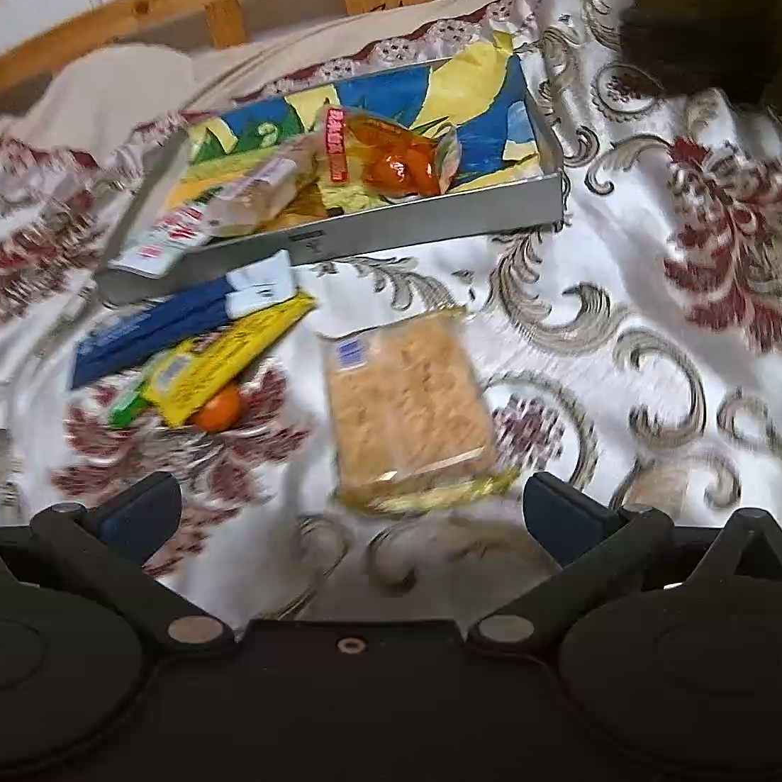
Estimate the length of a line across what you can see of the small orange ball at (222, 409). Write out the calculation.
Physical size ~ 2.9 cm
Endpoints: (202, 429), (240, 394)
Apparent size = sqrt((240 - 202)**2 + (429 - 394)**2) = 52 px
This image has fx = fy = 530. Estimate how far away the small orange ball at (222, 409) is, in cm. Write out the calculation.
Distance = focal length * physical size / apparent size = 530 * 2.9 / 52 = 29.6 cm
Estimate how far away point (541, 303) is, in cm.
28.3
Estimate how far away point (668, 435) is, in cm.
21.2
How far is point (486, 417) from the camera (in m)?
0.231
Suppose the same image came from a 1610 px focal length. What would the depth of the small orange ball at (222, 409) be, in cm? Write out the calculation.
Distance = focal length * physical size / apparent size = 1610 * 2.9 / 52 = 89.8 cm
